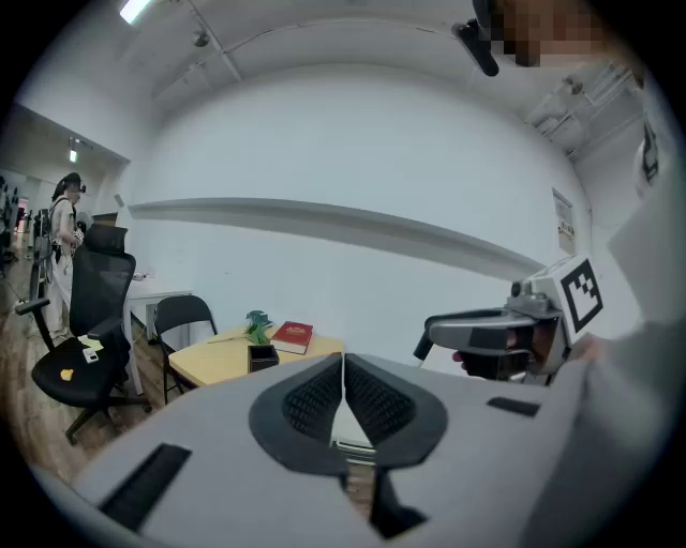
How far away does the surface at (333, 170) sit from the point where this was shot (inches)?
32 inches
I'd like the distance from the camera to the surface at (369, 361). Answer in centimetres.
10 centimetres
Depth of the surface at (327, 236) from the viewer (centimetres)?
97 centimetres
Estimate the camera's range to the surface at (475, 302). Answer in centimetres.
88 centimetres
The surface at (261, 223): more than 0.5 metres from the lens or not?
yes
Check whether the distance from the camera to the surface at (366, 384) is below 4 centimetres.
no
